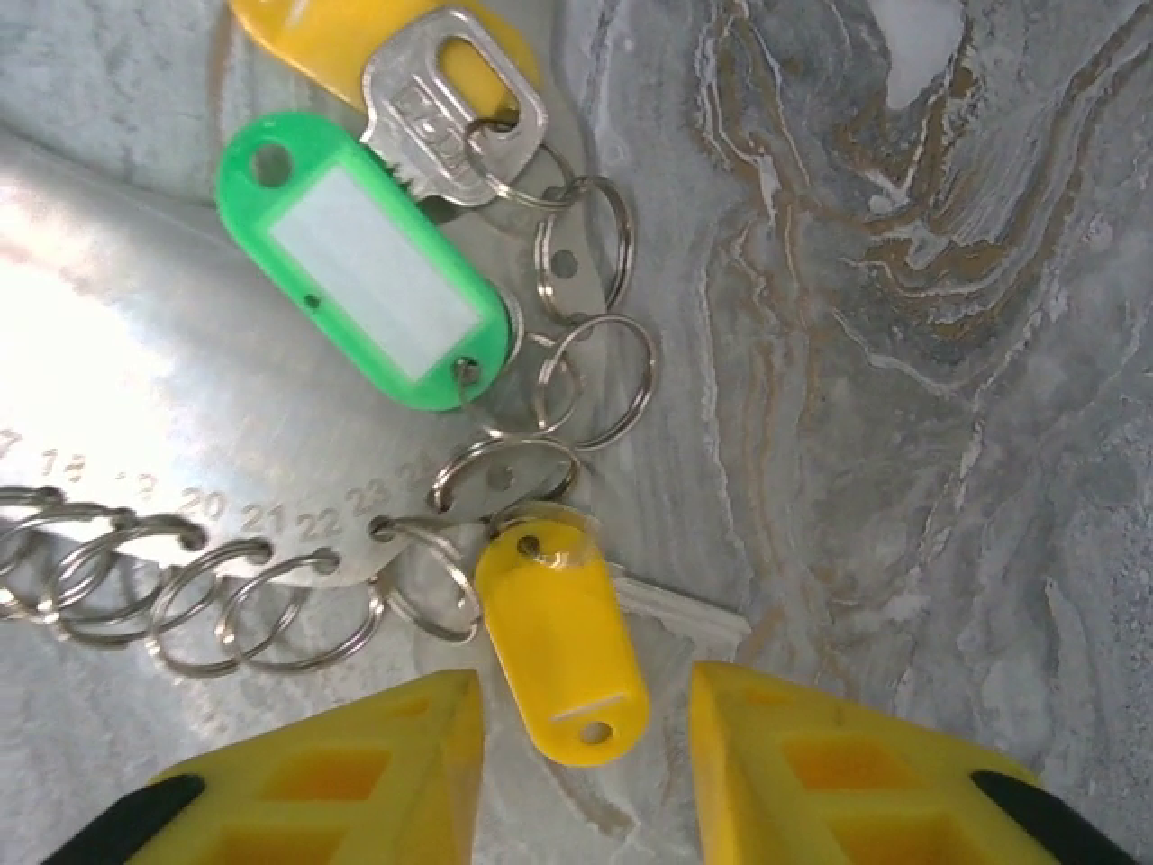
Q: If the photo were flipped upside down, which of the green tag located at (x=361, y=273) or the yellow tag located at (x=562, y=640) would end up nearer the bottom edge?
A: the green tag
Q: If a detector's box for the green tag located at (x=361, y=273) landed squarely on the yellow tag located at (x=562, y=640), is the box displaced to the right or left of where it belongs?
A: right
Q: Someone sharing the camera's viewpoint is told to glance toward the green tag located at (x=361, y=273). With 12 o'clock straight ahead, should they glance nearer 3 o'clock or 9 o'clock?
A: 9 o'clock
